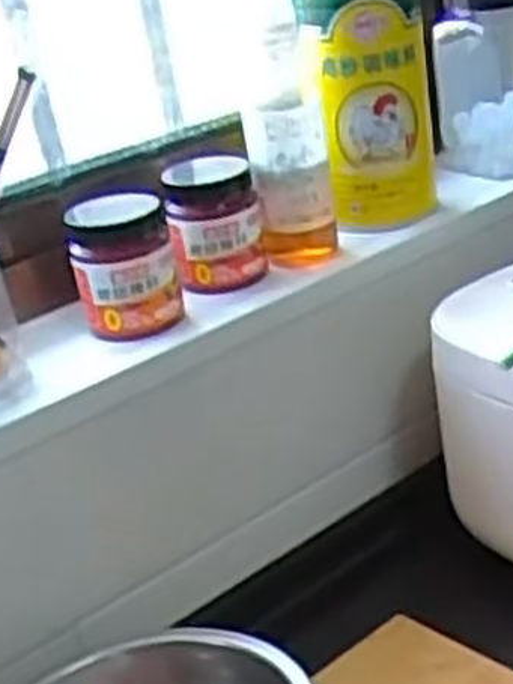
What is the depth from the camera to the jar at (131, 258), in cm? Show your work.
Edge pixels: (108, 194), (140, 339)
True span across the view ≈ 10.2 cm
Apparent span = √((140 - 108)² + (339 - 194)²) = 148 px
Focal length ≈ 1100 px
Distance = focal length · true span / apparent span = 1100 · 10.2 / 148 = 75.8 cm
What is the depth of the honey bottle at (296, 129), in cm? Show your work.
Edge pixels: (264, 21), (306, 266)
True span across the view ≈ 18.6 cm
Apparent span = √((306 - 264)² + (266 - 21)²) = 249 px
Distance = focal length · true span / apparent span = 1100 · 18.6 / 249 = 82.2 cm
